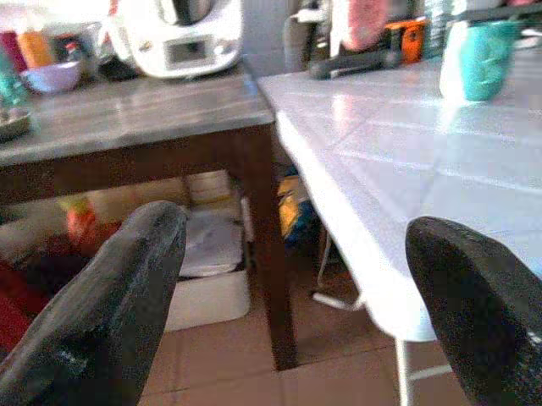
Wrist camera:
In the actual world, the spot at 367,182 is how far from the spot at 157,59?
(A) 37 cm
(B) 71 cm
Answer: (B)
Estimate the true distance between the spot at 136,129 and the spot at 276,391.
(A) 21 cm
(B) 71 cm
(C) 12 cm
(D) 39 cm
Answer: (B)
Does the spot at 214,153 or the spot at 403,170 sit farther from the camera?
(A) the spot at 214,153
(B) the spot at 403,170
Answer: (A)
